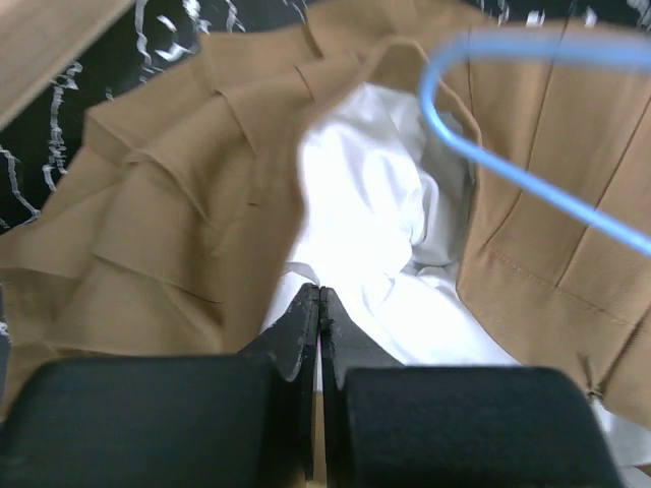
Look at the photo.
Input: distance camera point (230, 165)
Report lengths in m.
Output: about 0.230 meters
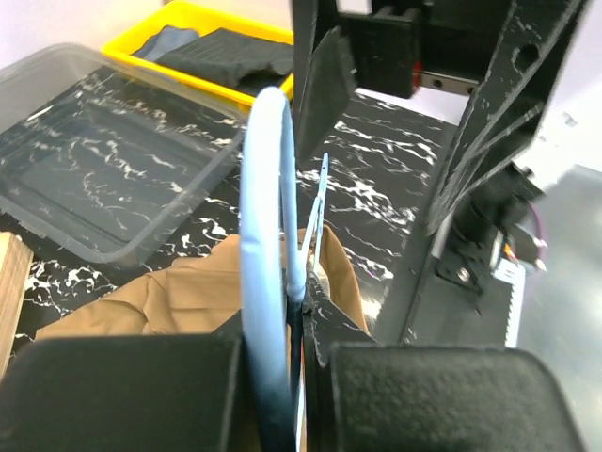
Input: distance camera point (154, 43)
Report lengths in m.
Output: about 0.759 meters
